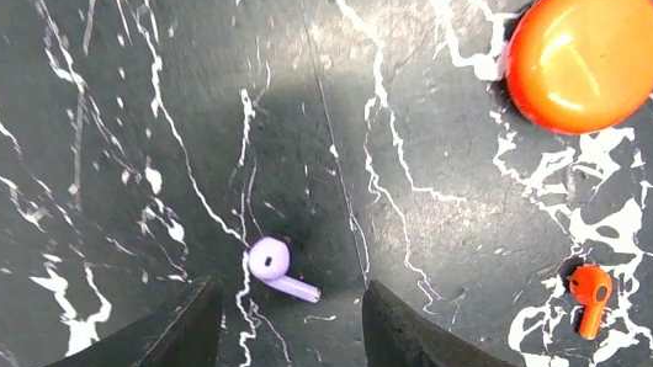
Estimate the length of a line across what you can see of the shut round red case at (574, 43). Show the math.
Actual size ≈ 4.9 cm
Endpoints: (534, 3), (639, 108)
Size in the image = √((639 - 534)² + (108 - 3)²) = 148 px
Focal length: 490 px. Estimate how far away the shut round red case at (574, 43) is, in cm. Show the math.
Distance = focal length · actual size / size in the image = 490 · 4.9 / 148 = 16.2 cm
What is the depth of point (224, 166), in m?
0.184
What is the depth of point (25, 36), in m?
0.173
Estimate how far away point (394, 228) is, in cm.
18.9
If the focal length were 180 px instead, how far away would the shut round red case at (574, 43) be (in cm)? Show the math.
Distance = focal length · actual size / size in the image = 180 · 4.9 / 148 = 6.0 cm
